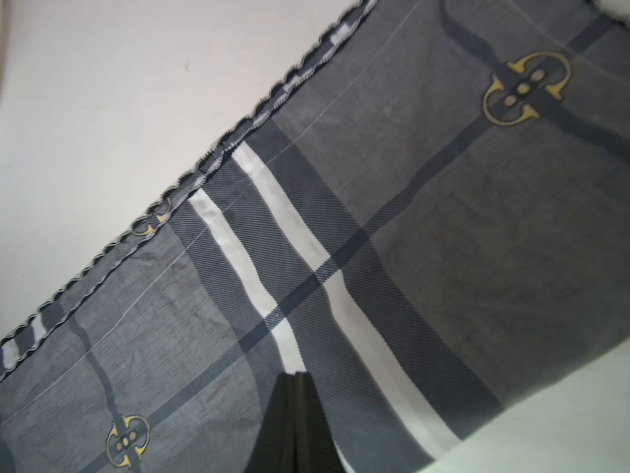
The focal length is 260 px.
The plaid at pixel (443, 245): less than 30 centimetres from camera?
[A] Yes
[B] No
[A]
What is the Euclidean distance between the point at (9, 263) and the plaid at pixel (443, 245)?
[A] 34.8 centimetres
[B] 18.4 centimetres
[A]
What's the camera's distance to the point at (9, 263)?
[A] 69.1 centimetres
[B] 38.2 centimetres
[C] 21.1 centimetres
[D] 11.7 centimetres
[C]
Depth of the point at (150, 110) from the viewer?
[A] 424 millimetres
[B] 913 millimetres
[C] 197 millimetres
[C]
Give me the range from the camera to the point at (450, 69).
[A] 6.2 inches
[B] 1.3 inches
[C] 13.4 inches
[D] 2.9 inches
[A]
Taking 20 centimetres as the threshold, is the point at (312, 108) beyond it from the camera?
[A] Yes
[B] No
[B]
